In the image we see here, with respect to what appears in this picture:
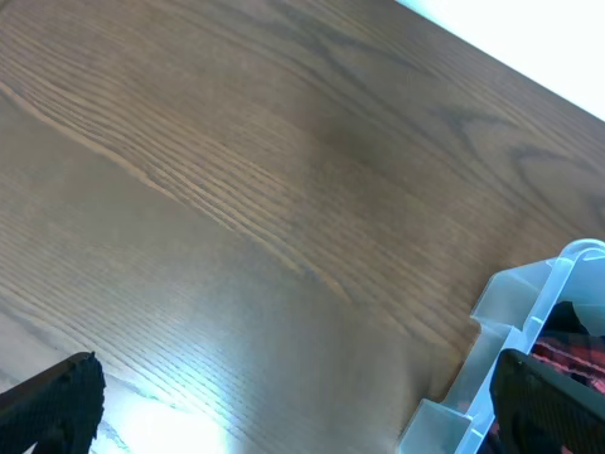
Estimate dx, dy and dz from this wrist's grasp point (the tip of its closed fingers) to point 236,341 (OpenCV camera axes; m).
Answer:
(-0.067, 0.087, 0.338)

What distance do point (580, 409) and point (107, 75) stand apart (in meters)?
0.521

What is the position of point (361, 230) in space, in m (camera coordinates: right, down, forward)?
(0.065, 0.004, 0.466)

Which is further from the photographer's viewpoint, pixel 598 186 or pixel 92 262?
pixel 598 186

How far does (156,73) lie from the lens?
18.47 inches

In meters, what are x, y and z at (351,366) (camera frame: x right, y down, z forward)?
(0.052, 0.150, 0.442)

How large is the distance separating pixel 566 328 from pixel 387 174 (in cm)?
25.9

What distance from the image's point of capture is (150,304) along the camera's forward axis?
42.9 cm

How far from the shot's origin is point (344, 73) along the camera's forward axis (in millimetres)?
493

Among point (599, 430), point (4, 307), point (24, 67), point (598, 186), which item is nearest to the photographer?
point (599, 430)

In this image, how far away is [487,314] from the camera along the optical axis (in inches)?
16.69

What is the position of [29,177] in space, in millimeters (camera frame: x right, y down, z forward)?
(-300, -55, 436)

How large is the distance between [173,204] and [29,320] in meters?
0.191

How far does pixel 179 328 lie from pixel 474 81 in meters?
0.454

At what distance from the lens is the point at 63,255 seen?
427 millimetres

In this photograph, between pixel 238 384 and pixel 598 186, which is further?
pixel 598 186

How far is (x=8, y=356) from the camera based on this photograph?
16.01 inches

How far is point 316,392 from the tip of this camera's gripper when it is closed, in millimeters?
368

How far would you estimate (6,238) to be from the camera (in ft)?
1.389

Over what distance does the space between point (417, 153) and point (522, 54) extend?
0.573 ft

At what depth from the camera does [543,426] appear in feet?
0.241

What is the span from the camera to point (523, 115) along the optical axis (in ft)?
1.670

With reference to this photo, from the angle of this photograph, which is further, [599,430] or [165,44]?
[165,44]

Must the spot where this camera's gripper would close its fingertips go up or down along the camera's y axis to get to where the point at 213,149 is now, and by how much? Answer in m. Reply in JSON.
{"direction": "up", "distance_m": 0.122}

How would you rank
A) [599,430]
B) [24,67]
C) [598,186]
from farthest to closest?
[598,186] → [24,67] → [599,430]

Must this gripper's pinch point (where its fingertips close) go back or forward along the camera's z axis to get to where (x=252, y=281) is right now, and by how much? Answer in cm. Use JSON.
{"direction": "forward", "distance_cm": 34.9}

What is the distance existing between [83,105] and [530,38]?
513 mm
